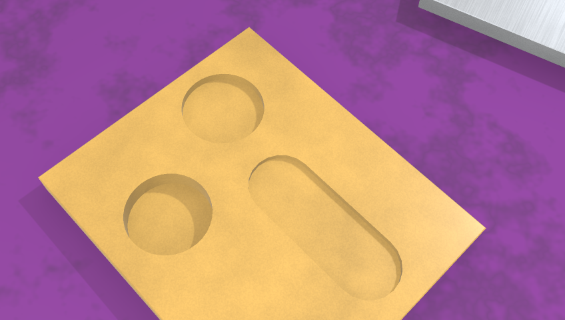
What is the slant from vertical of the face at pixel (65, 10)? About 90 degrees.
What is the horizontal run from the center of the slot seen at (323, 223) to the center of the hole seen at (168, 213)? About 7.4 centimetres.
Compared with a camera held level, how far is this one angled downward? About 62 degrees.
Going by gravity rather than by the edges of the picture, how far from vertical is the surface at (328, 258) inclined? About 90 degrees.
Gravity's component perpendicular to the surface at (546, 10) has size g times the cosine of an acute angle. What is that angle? About 22 degrees.
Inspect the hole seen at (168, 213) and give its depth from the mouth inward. About 1.1 centimetres.
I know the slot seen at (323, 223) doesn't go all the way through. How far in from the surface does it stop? About 0.3 centimetres.
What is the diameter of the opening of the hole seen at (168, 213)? About 4.2 centimetres.
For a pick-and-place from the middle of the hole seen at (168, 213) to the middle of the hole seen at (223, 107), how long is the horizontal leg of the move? About 6.4 centimetres.
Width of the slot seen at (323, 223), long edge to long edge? About 3.3 centimetres.
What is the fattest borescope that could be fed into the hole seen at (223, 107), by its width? About 4.3 centimetres.
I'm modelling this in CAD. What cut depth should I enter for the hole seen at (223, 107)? About 0.5 centimetres.
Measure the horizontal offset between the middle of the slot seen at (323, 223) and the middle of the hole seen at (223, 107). About 8.2 centimetres.
